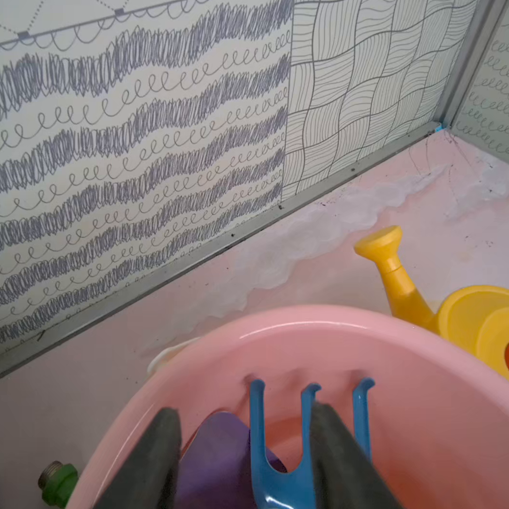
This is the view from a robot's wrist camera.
What distance along the pointing axis separates the jaws from the pink bucket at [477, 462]? Use a full sentence. Answer: The approach depth from the fingertips to the pink bucket is about 1.3 inches.
Using the camera on my hand, how far up or down is the pink bucket from where I point? Use a full sentence. Answer: The vertical component of the pink bucket's offset from the gripper axis, in the wrist image, is 3.0 inches down.
What direction, left or right, puts the gripper in line with the pink bucket? Use a full sentence. Answer: For alignment with the pink bucket, the direction of travel is right.
